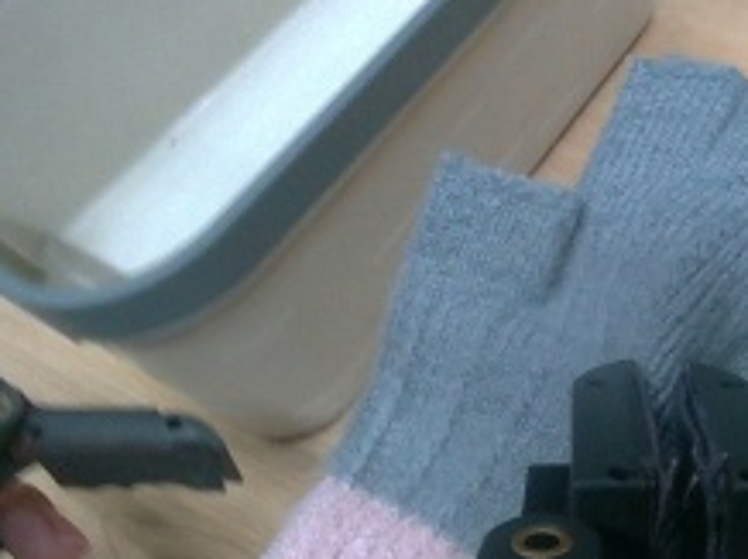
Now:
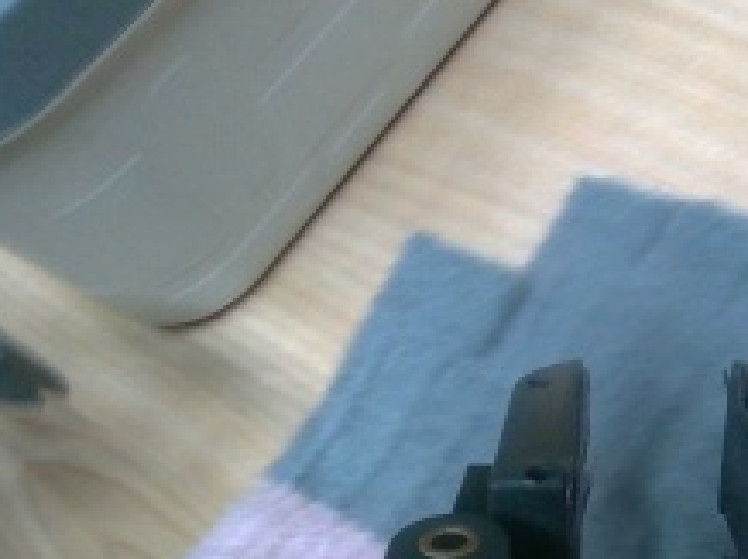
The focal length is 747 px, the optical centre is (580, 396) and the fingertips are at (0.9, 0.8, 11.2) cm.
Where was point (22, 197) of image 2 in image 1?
[208, 346]
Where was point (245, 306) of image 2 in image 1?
[346, 420]
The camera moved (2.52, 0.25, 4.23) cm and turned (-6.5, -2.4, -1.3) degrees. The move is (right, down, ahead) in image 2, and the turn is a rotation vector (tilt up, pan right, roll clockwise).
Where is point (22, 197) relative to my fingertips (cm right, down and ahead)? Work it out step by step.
Same point in image 1: (208, 346)
Lens distortion: small
With the camera's turn undone = (208, 346) rotated by (6.5, 2.4, 1.3) degrees = (243, 254)
Parallax in x = 243 − 22 = 221 px
Pixels from centre = 243 − 580 = -337 px
Depth = (focal length × move right − pixels from centre × move ahead) ÷ parallax = (747 × 2.52 − (-337) × 4.23) ÷ 221 = (1882.44 − (-1425.51)) ÷ 221 = 3307.95 ÷ 221 = 15.0 cm
Right of the camera = (x − centre x) × depth ÷ focal length = (22 − 580) × 15.0 ÷ 747 = -11.2 cm
Down from the camera = (y − centre y) × depth ÷ focal length = (197 − 396) × 15.0 ÷ 747 = -4.0 cm
From the fingertips = (right, down, depth) − fingertips = (-11.2, -4.0, 15.0) − (0.9, 0.8, 11.2) = (-12.1, -4.8, 3.8) cm
Between the fingers? no
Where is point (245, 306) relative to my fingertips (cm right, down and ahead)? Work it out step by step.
Same point in image 1: (346, 420)
Lens distortion: small
With the camera's turn undone = (346, 420) rotated by (6.5, 2.4, 1.3) degrees = (380, 330)
Parallax in x = 380 − 245 = 135 px
Pixels from centre = 380 − 580 = -200 px
Depth = (focal length × move right − pixels from centre × move ahead) ÷ parallax = (747 × 2.52 − (-200) × 4.23) ÷ 135 = (1882.44 − (-846)) ÷ 135 = 2728.44 ÷ 135 = 20.2 cm
Right of the camera = (x − centre x) × depth ÷ focal length = (245 − 580) × 20.2 ÷ 747 = -9.1 cm
Down from the camera = (y − centre y) × depth ÷ focal length = (306 − 396) × 20.2 ÷ 747 = -2.4 cm
From the fingertips = (right, down, depth) − fingertips = (-9.1, -2.4, 20.2) − (0.9, 0.8, 11.2) = (-10.0, -3.2, 9.0) cm
Between the fingers? no
